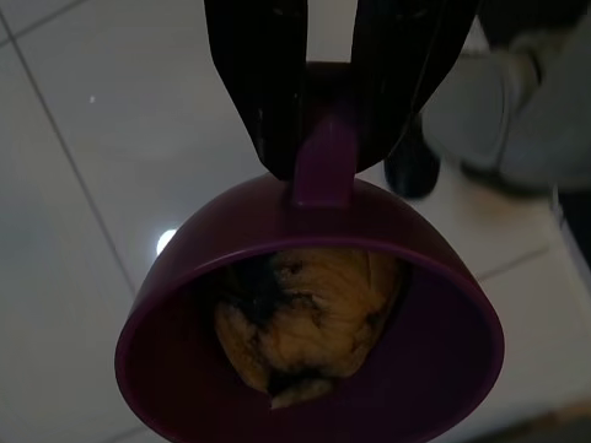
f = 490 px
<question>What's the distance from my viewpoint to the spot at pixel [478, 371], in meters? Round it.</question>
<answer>0.13 meters.</answer>
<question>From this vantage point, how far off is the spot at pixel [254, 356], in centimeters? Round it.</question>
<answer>14 centimeters.</answer>
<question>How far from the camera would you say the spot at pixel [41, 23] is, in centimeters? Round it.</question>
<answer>63 centimeters.</answer>
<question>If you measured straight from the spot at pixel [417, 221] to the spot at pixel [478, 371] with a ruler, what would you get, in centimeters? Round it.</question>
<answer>5 centimeters.</answer>
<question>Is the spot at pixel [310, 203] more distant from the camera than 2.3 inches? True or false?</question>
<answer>True.</answer>
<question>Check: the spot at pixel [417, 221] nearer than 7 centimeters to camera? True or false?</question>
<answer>False.</answer>
